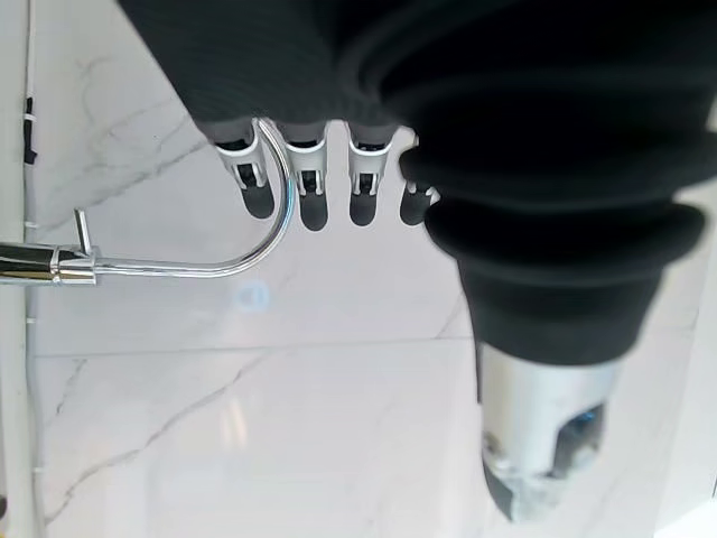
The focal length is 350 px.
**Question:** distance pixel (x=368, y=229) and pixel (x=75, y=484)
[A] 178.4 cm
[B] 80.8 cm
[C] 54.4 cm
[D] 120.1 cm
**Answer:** [C]

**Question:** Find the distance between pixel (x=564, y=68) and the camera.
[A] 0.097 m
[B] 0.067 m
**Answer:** [B]

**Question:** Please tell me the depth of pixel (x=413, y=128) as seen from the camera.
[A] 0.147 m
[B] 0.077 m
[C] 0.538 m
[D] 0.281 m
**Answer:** [B]

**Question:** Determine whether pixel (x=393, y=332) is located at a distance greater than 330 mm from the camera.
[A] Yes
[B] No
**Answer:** [A]

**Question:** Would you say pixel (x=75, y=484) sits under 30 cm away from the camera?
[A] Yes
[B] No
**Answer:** [B]

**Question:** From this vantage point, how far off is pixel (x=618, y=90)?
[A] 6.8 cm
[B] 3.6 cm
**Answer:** [A]

